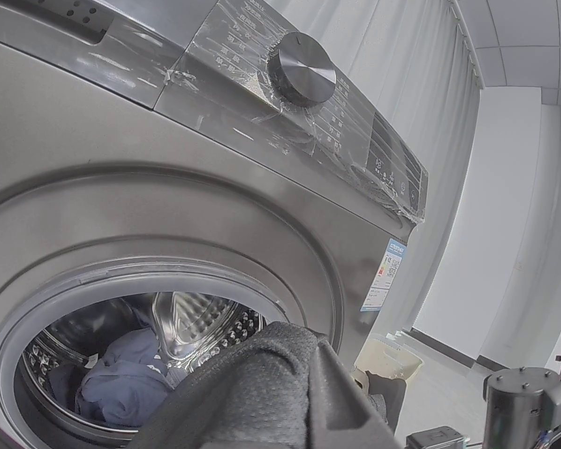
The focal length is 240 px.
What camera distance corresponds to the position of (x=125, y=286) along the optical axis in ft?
0.493

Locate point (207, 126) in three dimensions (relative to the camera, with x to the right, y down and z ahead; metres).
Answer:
(-0.048, -0.063, 0.148)

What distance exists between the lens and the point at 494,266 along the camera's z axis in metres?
1.611

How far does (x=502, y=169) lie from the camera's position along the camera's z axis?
168.0 centimetres

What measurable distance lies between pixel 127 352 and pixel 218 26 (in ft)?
1.661

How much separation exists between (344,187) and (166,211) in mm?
161

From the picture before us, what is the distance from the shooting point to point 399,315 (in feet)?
6.024

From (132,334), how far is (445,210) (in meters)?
2.203

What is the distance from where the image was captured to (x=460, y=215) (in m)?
1.915

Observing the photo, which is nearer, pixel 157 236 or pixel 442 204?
pixel 157 236

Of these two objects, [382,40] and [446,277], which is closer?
[382,40]

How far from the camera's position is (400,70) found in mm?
1040

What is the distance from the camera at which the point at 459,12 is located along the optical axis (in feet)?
4.182

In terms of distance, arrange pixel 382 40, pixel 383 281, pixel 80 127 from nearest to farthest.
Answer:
pixel 80 127 → pixel 383 281 → pixel 382 40

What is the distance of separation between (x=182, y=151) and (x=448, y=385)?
1.967 metres

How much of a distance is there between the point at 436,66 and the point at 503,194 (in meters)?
1.309

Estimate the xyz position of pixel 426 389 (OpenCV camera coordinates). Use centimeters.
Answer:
(86.2, 101.7, 116.7)

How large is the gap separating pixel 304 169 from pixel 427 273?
216.5 cm

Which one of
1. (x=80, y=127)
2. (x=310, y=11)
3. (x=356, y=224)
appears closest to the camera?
(x=80, y=127)

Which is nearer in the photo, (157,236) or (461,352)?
(157,236)

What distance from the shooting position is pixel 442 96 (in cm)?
136.9

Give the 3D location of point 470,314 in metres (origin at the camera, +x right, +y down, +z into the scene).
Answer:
(1.613, 0.802, 1.672)

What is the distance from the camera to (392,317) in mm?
1756
